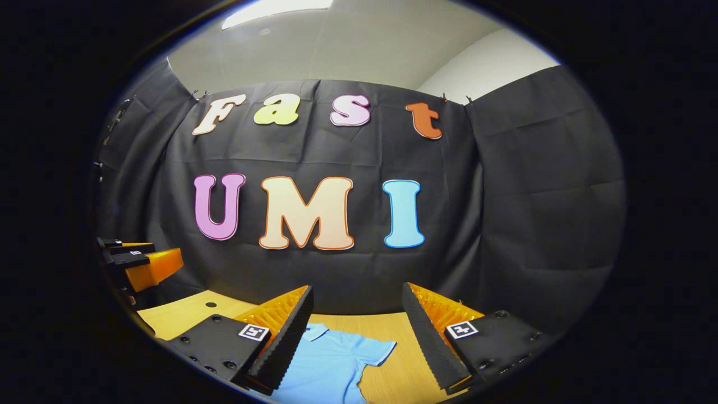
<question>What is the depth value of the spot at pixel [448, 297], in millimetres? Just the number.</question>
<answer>676</answer>
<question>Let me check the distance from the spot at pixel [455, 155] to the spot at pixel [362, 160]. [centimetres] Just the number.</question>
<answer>50.2</answer>
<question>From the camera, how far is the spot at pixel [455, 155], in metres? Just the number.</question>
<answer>0.810</answer>
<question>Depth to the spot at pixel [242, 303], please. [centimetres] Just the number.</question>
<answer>54.8</answer>
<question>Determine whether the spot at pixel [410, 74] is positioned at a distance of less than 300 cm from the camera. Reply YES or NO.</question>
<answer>YES</answer>
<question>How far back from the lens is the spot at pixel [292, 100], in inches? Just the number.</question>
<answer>27.6</answer>
